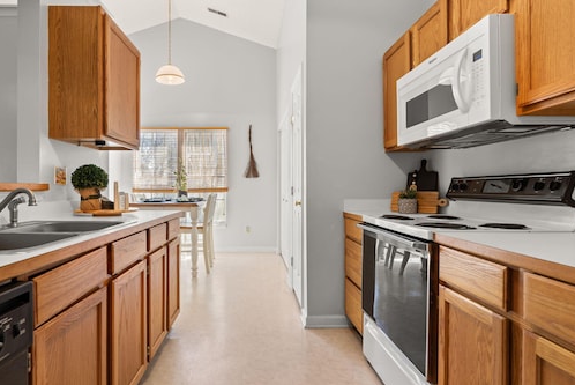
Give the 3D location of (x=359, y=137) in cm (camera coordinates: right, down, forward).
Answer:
(54, -43, 287)

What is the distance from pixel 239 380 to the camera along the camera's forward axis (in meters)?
2.01

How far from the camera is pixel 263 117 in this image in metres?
5.97

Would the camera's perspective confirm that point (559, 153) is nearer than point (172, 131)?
Yes

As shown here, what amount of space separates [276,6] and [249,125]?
73.7 inches

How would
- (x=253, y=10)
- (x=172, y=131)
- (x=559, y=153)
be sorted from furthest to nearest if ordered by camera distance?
1. (x=172, y=131)
2. (x=253, y=10)
3. (x=559, y=153)

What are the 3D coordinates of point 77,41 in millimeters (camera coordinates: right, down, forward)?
(-1260, -909, 2088)

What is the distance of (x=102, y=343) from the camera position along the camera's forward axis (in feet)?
4.30

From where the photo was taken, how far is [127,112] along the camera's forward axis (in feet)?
8.39

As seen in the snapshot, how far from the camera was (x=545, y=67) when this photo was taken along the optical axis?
1403 mm

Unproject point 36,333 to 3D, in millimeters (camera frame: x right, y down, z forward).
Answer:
(-635, 356, 872)

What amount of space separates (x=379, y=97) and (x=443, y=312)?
6.10ft

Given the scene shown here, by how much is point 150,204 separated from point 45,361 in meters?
3.54

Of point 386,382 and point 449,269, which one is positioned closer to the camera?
point 449,269

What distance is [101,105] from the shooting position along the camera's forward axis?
2117 millimetres

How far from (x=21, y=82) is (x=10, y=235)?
107 centimetres

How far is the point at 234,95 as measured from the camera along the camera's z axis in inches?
234

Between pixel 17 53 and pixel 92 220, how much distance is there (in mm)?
1064

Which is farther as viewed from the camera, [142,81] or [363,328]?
[142,81]

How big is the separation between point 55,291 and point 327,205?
2101 millimetres

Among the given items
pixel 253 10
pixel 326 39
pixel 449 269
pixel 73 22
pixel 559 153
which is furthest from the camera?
pixel 253 10

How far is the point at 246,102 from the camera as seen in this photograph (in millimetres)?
5957

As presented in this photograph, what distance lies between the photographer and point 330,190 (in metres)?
2.84
